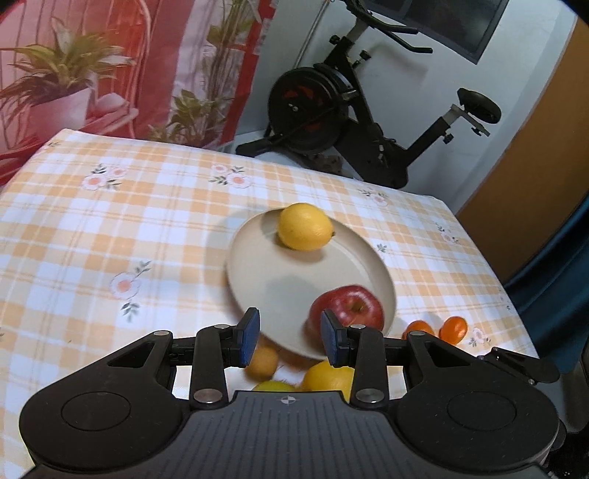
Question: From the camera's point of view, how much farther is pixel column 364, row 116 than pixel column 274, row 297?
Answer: 85.2 cm.

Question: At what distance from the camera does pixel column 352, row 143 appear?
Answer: 124.9 cm.

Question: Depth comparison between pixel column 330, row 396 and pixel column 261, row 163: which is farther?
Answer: Pixel column 261, row 163.

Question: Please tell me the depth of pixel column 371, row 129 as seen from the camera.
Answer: 99.1 cm.

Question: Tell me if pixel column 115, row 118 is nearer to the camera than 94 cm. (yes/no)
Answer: Yes.

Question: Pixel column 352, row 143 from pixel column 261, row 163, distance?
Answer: 94.5 cm.

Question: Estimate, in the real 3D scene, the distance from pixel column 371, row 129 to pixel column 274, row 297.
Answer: 95.1 cm.

